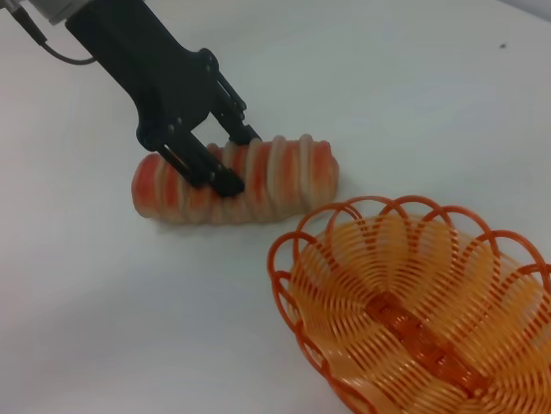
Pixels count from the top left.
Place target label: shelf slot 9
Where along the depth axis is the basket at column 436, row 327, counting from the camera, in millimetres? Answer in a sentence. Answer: That's 317 millimeters.
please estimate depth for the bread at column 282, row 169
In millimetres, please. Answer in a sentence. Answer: Its depth is about 391 millimeters.
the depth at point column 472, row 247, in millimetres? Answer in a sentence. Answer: I'd say 334 millimeters.
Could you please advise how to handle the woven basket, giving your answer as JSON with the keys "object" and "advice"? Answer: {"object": "woven basket", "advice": "Grasp it gently by the rim and keep it level, taking care not to bend or snag the looped edge."}
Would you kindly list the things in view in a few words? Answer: Black gripper, banded bread-like roll, orange woven basket, white surface.
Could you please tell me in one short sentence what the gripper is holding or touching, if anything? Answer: The gripper's black fingers are around a bread-like roll with reddish-orange and tan bands.
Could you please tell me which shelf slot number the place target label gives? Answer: The label gives shelf slot 9.
